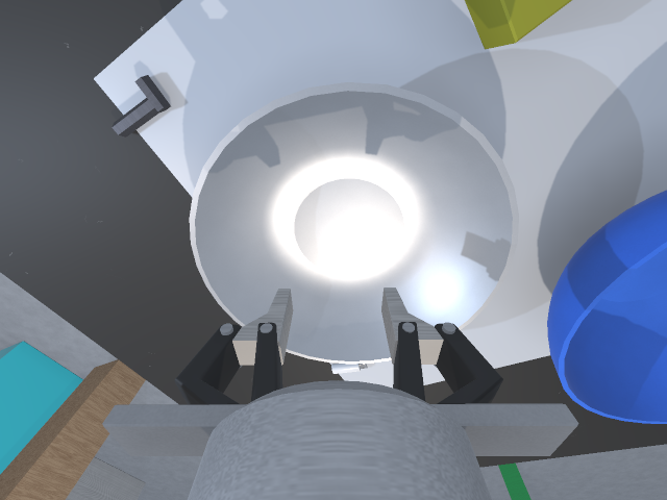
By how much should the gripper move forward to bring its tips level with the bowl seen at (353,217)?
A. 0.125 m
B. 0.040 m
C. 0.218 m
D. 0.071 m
D. 0.071 m
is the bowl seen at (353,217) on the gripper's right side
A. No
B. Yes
B. Yes
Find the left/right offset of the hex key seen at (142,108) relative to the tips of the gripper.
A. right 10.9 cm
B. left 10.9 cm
B. left 10.9 cm
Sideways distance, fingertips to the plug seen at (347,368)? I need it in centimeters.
right 1.2 cm
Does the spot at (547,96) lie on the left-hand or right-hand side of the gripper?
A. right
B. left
A. right
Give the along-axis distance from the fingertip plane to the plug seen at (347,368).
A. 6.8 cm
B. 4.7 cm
A. 6.8 cm
